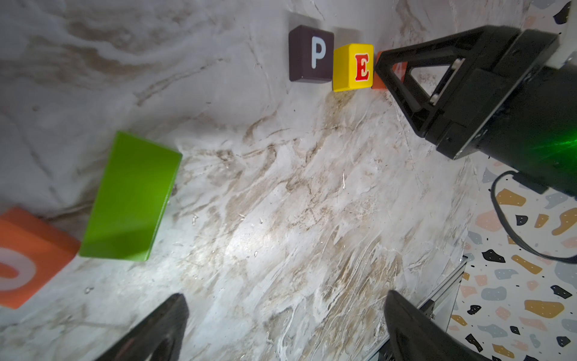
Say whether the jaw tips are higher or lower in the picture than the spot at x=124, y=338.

Higher

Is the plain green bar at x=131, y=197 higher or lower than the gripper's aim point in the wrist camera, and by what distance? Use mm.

Up 38mm

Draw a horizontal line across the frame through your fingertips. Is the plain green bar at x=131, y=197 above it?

Yes

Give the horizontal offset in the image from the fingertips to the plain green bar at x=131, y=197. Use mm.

Left 77mm

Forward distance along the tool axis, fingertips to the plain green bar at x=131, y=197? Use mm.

26mm

